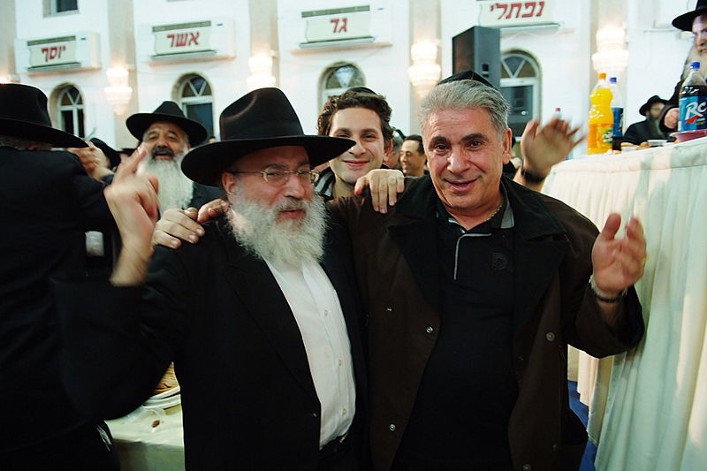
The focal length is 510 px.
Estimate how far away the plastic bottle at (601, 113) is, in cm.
199.6
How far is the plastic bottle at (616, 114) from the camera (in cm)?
218.6
